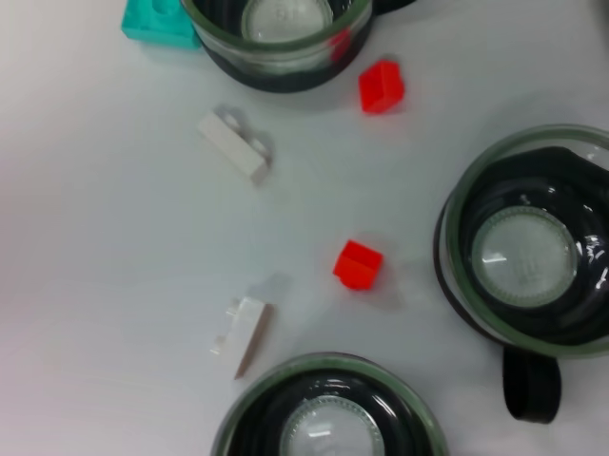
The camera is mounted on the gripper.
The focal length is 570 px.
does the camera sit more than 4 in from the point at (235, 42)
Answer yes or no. yes
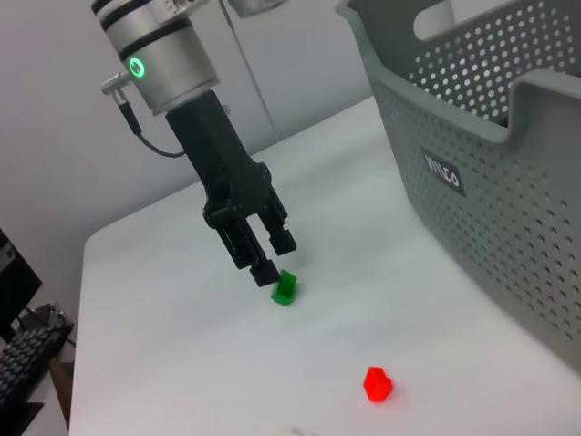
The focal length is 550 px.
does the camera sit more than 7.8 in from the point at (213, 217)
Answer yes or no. yes
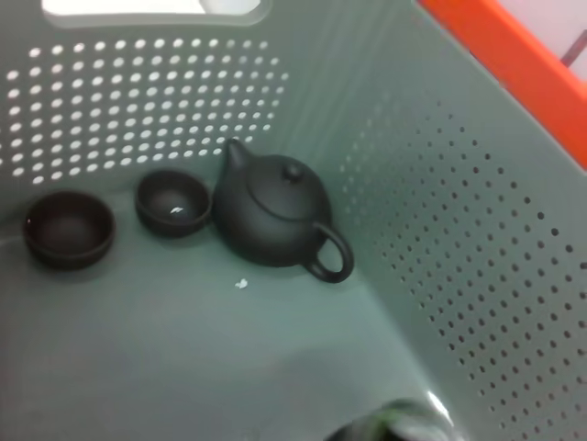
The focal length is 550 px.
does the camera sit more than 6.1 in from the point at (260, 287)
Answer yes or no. yes
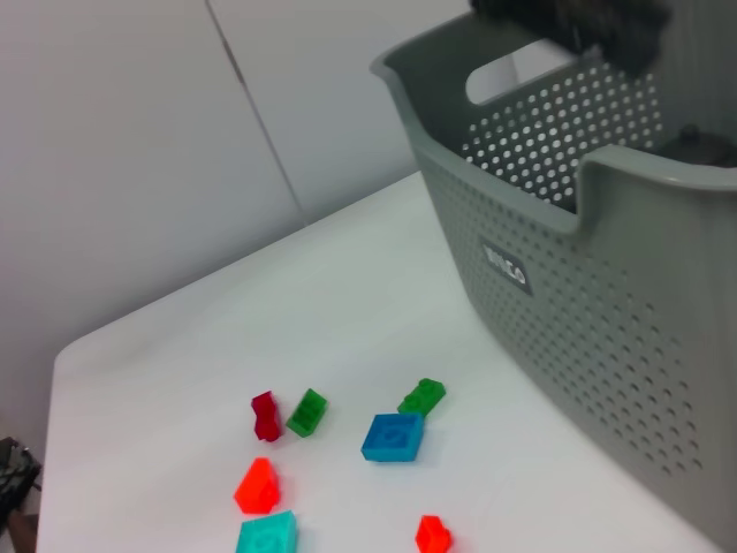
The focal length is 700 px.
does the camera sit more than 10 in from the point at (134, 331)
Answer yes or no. yes
